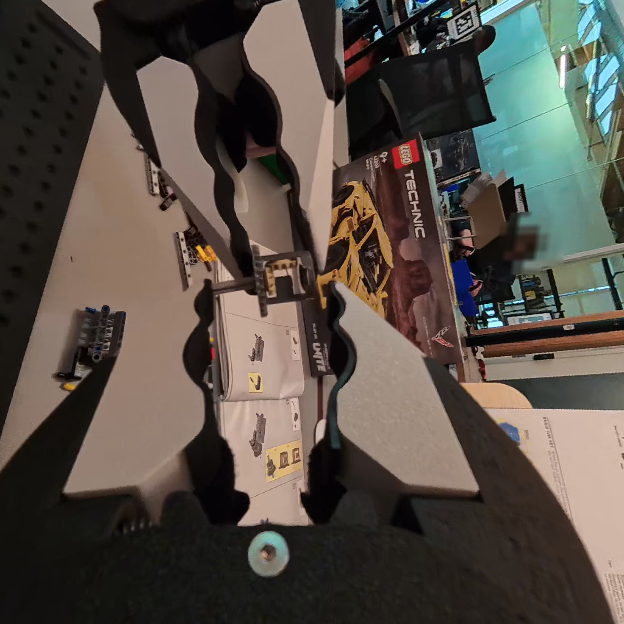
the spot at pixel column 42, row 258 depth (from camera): 0.273 m
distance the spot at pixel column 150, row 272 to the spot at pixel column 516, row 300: 4.480 m
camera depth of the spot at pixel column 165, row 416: 0.072 m
